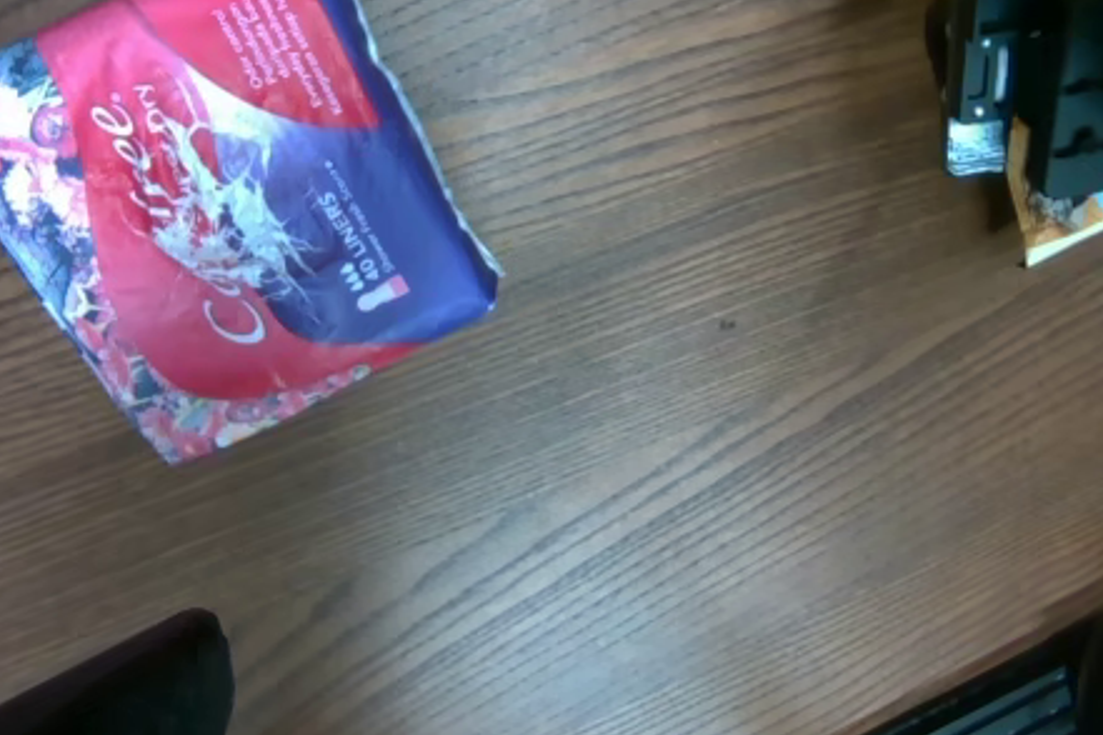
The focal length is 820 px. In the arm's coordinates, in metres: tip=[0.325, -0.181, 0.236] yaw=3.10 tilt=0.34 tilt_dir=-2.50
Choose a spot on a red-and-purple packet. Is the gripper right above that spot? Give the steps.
Red-and-purple packet: pixel (183, 153)
Going straight down, the gripper lands at: (475, 310)
Offset right in the image: about -0.084 m
Offset up in the image: about 0.058 m
Image right, in the arm's axes = (cos(yaw), sin(yaw)) = (cos(3.10), sin(3.10)) = (-0.999, 0.042)
Image up, in the arm's axes = (-sin(yaw), cos(yaw)) = (-0.042, -0.999)
Move = offset right * image right + offset up * image up = -0.084 * (-0.999, 0.042) + 0.058 * (-0.042, -0.999) = (0.081, -0.061) m
Target = tip + move = (0.325, -0.181) + (0.081, -0.061) = (0.406, -0.242) m
Distance to move = sqrt(0.081^2 + (-0.061)^2) = 0.101 m
Lined up (within 0.02 m)? 0.101 >= 0.02, so no
